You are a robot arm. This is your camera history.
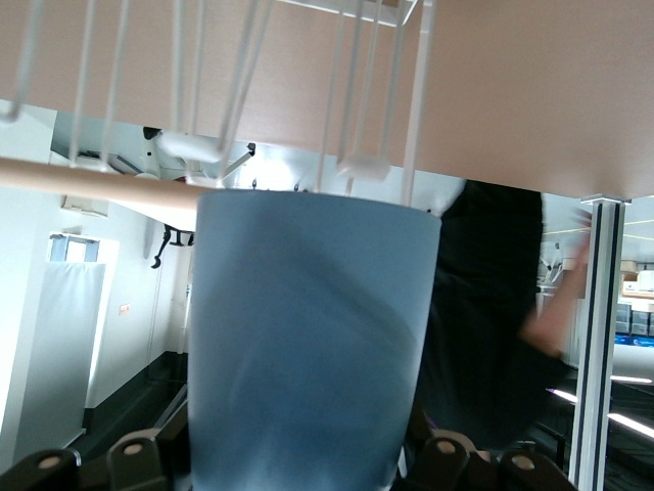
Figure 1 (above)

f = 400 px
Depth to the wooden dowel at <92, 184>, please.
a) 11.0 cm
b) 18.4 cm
b)
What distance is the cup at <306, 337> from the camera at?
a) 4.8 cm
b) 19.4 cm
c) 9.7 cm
c)
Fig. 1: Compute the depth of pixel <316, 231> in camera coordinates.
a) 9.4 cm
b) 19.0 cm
a)
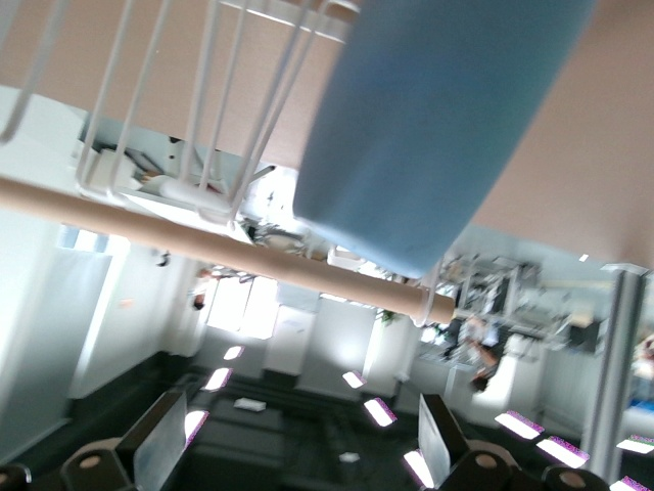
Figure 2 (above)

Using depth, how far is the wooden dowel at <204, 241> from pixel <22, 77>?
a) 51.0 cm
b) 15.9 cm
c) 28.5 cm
a)
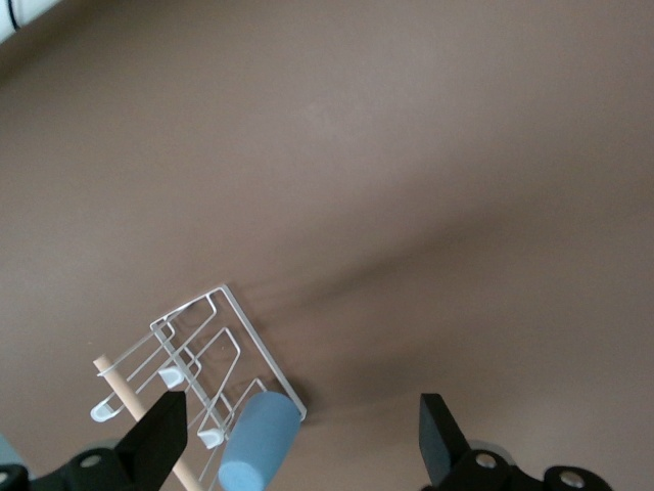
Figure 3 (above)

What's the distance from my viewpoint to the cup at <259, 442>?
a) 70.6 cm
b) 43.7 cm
b)
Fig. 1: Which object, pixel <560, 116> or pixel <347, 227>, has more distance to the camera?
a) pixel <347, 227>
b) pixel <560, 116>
b)
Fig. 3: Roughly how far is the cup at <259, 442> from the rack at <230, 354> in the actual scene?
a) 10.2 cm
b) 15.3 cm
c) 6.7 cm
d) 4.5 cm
b)
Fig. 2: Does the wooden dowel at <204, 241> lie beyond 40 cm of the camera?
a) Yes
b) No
b)
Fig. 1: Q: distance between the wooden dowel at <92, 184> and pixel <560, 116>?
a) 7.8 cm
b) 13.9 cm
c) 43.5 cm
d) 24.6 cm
c)
